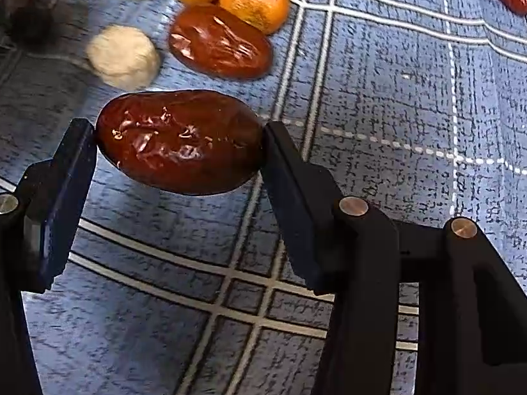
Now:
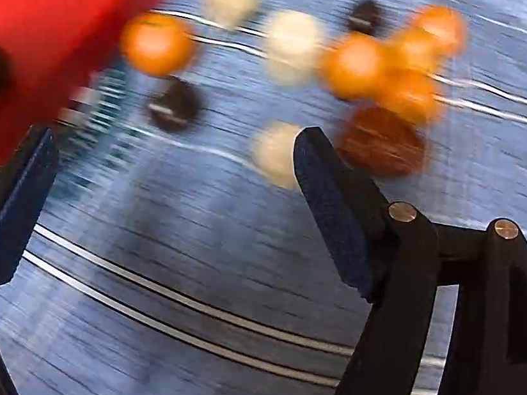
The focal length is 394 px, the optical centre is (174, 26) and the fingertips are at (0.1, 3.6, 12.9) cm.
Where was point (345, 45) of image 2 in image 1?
out of view
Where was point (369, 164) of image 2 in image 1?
[198, 61]
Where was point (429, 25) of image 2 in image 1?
out of view
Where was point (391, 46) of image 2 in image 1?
out of view
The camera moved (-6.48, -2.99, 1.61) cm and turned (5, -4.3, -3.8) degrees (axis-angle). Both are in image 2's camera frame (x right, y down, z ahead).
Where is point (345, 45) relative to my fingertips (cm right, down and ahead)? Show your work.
In image 1: out of view, so can't triangulate
Depth by eye: about 18.4 cm
Right of the camera: about 8.6 cm
Down from the camera: about 0.9 cm
Offset = (right, down, depth) - fingertips = (8.6, 0.9, 18.4) - (0.1, 3.6, 12.9) = (8.5, -2.7, 5.5) cm
Between the fingers? no
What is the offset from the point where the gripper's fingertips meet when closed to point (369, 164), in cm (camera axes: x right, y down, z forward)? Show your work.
In image 1: (198, 61)
Lens distortion: too large to triangulate
Depth by eye: about 15.0 cm
Right of the camera: about 8.6 cm
Down from the camera: about 6.1 cm
Offset = (right, down, depth) - fingertips = (8.6, 6.1, 15.0) - (0.1, 3.6, 12.9) = (8.5, 2.5, 2.1) cm
Between the fingers? no
